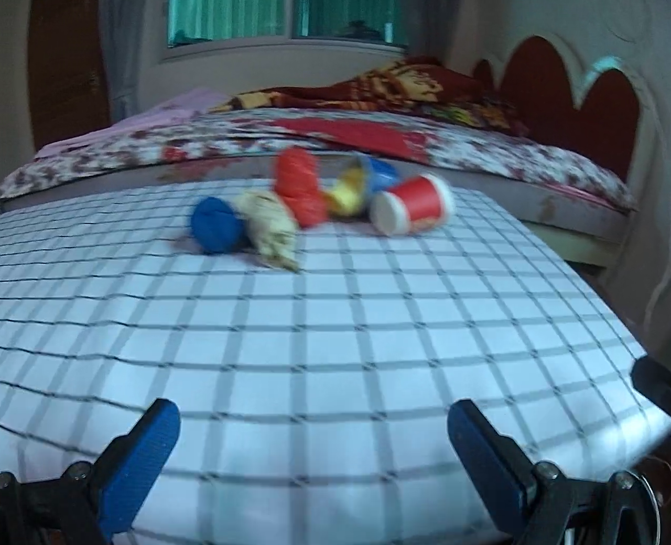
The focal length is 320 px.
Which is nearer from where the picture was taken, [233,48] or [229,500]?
[229,500]

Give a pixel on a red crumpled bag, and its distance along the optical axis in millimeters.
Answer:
(302, 187), 343 millimeters

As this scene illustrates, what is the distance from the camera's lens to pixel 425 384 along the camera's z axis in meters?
0.187

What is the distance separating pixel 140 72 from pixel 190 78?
1.219 ft

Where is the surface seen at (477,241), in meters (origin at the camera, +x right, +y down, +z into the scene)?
(0.178, -0.043, 0.375)

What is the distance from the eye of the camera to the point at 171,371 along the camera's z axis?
18.2 cm

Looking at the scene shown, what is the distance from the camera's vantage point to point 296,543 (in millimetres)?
108

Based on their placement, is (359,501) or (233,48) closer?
(359,501)

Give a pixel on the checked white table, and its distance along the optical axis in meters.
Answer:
[320,347], 0.212 meters

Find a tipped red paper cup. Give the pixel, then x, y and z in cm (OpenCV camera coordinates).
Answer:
(417, 205), at (9.1, -7.5, 34.2)

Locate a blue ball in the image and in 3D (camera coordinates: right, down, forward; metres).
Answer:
(215,226), at (-0.116, -0.047, 0.296)

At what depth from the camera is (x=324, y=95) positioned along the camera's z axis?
55.60 inches

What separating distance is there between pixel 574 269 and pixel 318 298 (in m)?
1.022

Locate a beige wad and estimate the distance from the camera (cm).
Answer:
[270,229], 27.7 cm

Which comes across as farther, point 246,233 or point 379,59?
point 379,59

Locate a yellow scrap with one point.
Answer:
(346, 195)

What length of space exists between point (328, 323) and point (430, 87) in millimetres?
1401

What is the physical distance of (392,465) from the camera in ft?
0.460

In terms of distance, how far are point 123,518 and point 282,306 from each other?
20.1 centimetres

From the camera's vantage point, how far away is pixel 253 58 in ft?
5.376

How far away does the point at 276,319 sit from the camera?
0.234 metres

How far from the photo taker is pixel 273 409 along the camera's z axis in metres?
0.167

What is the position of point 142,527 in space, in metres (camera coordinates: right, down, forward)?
(-0.094, 0.124, 0.099)
